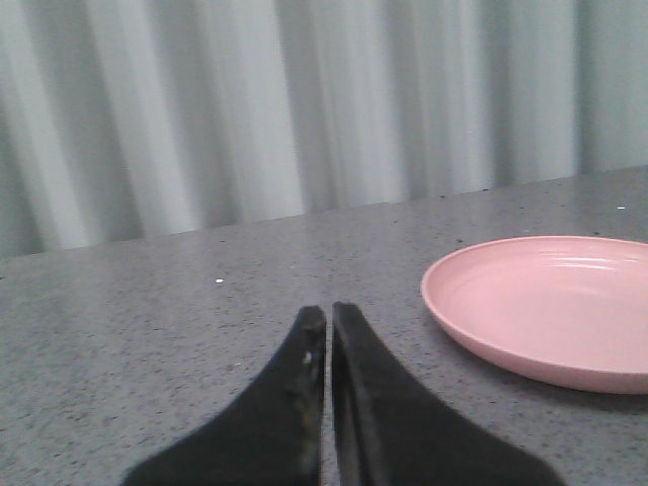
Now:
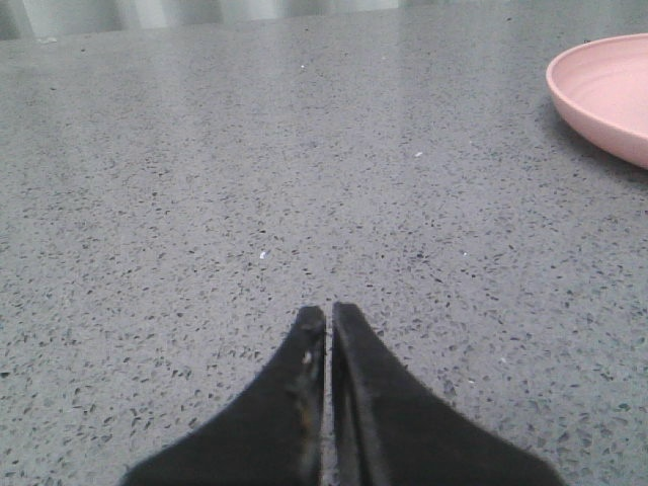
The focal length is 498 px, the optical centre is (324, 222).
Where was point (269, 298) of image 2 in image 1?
out of view
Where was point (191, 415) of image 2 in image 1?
out of view
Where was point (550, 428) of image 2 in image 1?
out of view
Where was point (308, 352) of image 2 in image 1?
on the gripper
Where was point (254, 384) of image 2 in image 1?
on the gripper
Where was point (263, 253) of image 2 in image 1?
out of view
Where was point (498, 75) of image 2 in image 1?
[390, 279]
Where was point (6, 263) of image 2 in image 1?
out of view
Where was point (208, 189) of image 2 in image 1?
[120, 431]
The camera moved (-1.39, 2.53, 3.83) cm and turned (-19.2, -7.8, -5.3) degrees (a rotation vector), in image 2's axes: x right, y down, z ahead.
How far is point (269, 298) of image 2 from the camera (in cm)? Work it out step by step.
In image 1: out of view, so can't triangulate
Depth ≈ 20.3 cm
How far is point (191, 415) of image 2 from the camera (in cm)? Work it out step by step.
In image 1: out of view, so can't triangulate
Depth ≈ 16.1 cm
